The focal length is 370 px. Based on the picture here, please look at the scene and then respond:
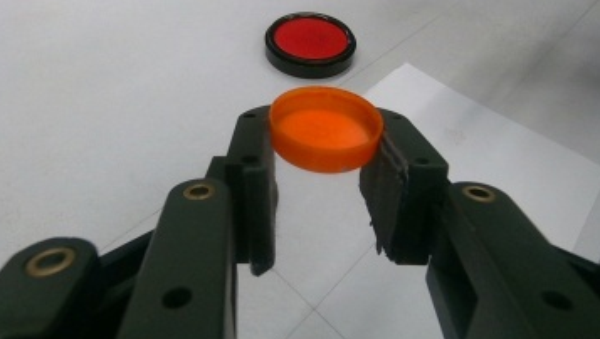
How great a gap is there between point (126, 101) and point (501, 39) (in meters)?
0.306

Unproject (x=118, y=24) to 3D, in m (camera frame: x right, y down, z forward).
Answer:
(-0.146, -0.117, 0.291)

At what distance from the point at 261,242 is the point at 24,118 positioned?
22.1 cm

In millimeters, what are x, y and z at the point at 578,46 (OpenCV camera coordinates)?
(242, -107, 319)

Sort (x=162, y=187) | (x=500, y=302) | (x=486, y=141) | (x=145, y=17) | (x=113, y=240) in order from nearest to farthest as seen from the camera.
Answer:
(x=500, y=302) < (x=113, y=240) < (x=162, y=187) < (x=486, y=141) < (x=145, y=17)

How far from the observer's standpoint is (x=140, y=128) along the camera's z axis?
225mm

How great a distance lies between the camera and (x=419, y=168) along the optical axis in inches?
3.07

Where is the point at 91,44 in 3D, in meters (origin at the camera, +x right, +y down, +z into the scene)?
(-0.158, -0.095, 0.273)

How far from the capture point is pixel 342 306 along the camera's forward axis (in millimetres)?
168

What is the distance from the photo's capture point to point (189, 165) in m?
0.211

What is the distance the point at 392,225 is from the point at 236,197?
36 mm

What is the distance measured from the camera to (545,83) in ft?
0.929

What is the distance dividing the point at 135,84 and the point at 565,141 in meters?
0.293

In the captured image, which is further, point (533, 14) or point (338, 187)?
point (533, 14)

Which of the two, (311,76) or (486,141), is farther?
(311,76)

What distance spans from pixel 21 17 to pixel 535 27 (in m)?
0.440

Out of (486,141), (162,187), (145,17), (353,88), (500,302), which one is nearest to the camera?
(500,302)

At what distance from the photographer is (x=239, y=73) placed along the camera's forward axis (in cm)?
26.4

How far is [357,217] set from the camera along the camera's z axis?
7.77 inches

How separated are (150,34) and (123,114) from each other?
0.298ft

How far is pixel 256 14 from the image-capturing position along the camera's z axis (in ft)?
1.027

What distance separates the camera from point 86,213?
18.6 centimetres

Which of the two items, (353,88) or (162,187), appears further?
(353,88)
